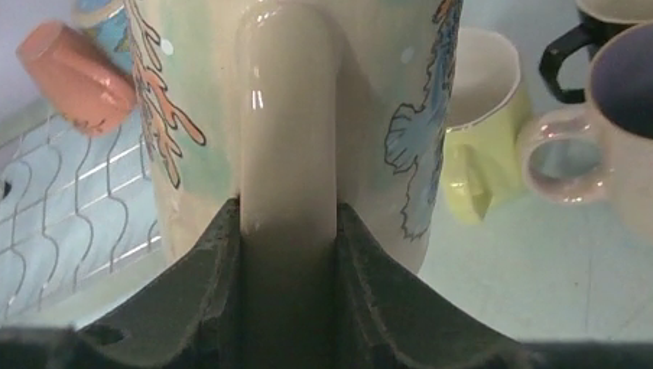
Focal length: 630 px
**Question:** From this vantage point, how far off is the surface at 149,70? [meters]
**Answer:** 0.132

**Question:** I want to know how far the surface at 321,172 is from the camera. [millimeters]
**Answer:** 116

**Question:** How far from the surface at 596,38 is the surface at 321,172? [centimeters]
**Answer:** 31.2

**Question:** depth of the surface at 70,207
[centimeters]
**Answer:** 59.7

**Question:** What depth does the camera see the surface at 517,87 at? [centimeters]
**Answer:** 35.8

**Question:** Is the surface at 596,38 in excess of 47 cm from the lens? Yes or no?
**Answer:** no

